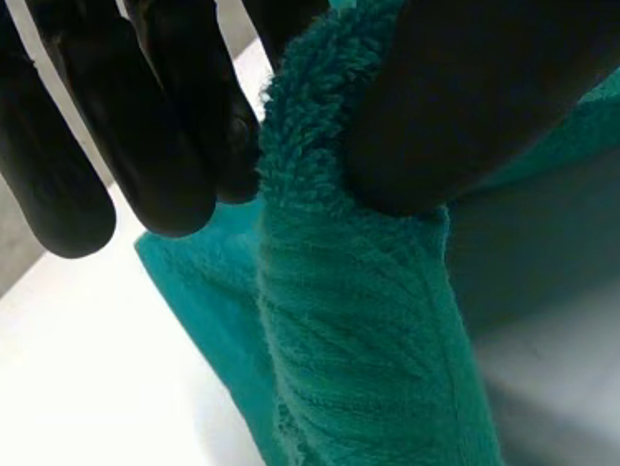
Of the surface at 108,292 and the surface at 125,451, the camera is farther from the surface at 108,292.
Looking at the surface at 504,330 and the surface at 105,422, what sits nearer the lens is the surface at 504,330.
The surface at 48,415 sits 0.359 m from the camera.
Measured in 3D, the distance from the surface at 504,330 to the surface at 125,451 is 0.178 m.
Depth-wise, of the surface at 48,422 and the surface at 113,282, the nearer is the surface at 48,422.
